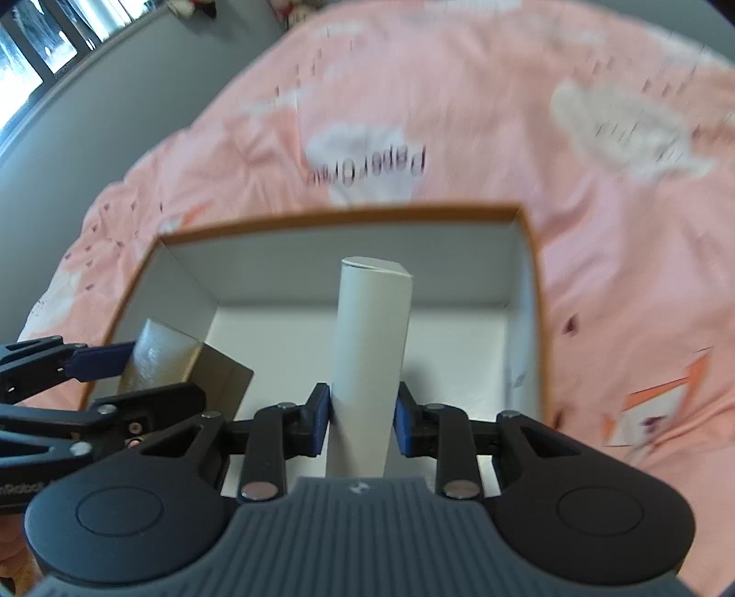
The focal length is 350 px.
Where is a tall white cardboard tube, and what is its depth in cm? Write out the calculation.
Location: (372, 349)
Edge pixels: (333, 365), (401, 372)
Apparent span = sqrt((401 - 333)**2 + (372 - 365)**2) = 68 px
Real span ~ 2.4 cm
Depth = focal length * real span / apparent span = 350 * 2.4 / 68 = 12.4 cm
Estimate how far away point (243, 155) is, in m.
0.427
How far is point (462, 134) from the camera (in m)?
0.296
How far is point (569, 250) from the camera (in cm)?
24.5
